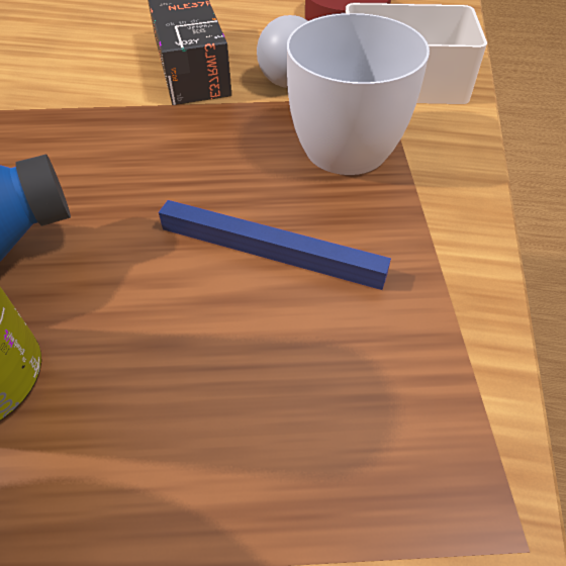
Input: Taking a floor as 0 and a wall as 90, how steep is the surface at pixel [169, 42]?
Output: roughly 0°
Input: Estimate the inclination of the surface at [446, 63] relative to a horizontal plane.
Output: roughly 90°
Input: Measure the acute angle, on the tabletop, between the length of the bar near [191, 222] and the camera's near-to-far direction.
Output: roughly 69°
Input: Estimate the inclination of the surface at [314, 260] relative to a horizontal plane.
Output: roughly 89°
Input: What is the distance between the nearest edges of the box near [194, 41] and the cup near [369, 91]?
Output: roughly 5.6 cm
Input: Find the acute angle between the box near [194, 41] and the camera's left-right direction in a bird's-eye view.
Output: roughly 75°
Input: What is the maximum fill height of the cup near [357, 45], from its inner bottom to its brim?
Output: roughly 5.6 cm
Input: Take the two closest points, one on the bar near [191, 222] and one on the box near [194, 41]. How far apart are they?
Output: roughly 10.3 cm
